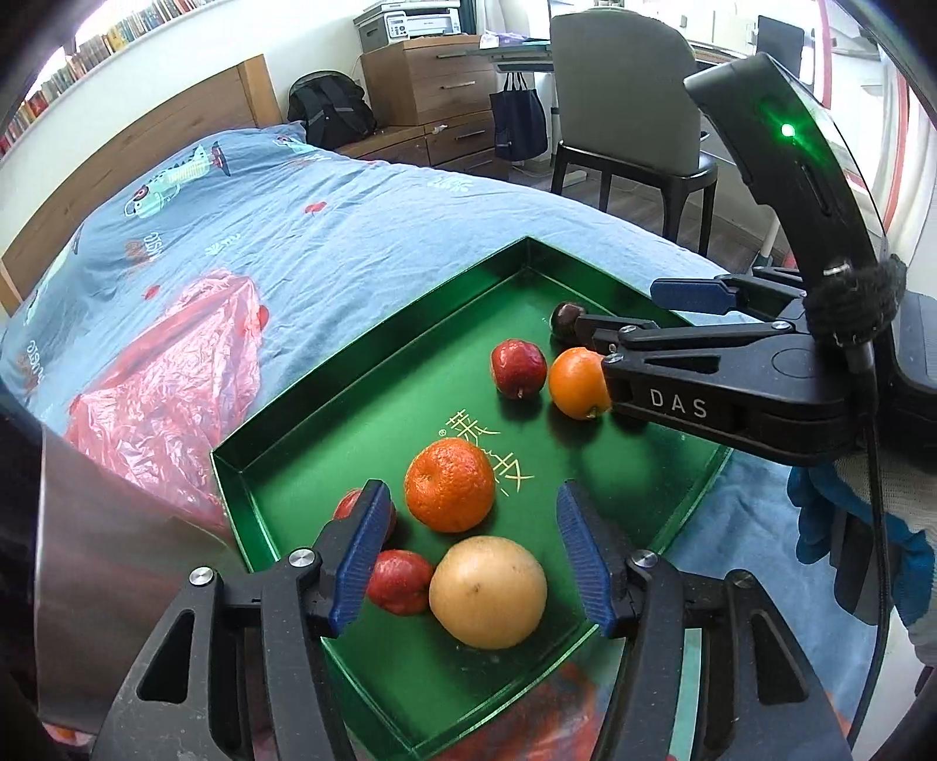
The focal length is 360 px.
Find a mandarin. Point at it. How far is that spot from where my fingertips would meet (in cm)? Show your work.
Where the fingertips would meet: pixel (469, 489), depth ≈ 13.1 cm
Mandarin: pixel (447, 486), depth ≈ 15.7 cm
Ahead = object depth - fingertip depth = 15.7 - 13.1 = 2.6 cm
Right of the fingertips ≈ -1.0 cm
Down from the fingertips ≈ 0.6 cm
Straight-line distance = √(ahead² + right² + down²) = √(2.6² + (-1.0)² + 0.6²) = 2.8 cm
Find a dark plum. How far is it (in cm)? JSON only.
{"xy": [563, 319], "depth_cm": 23.0}
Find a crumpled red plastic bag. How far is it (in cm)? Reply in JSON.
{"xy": [170, 374], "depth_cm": 28.1}
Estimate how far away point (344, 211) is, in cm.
46.2
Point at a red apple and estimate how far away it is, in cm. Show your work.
Position in the image: (519, 368)
Edge pixels: (519, 339), (519, 400)
Apparent size = 400 - 339 = 61 px
Real size ≈ 3.5 cm
Distance from the camera = focal length × real size / apparent size = 360 × 3.5 / 61 = 20.7 cm
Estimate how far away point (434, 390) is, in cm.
23.4
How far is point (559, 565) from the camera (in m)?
0.161
